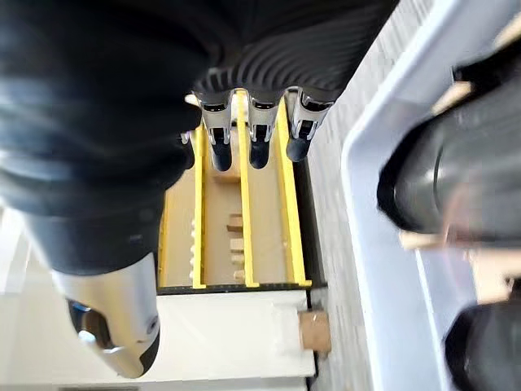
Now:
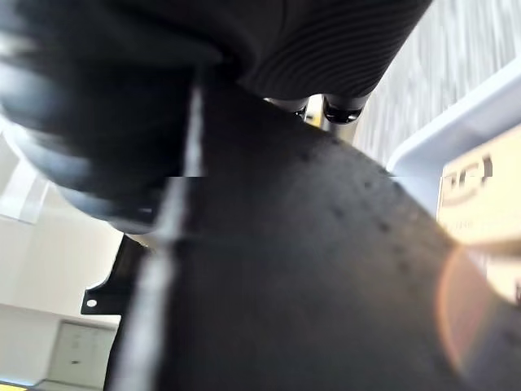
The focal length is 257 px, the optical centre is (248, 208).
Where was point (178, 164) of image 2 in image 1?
moved
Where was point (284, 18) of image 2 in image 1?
moved
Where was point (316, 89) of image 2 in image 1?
on the gripper
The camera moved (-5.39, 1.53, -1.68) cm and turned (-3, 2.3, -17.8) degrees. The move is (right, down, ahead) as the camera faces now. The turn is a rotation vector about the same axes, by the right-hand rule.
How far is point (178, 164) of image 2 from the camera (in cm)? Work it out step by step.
Match in image 1: it moved, so can't triangulate
Depth ≈ 6.7 cm
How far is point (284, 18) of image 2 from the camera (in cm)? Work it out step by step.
Match in image 1: it moved, so can't triangulate
Depth ≈ 6.0 cm
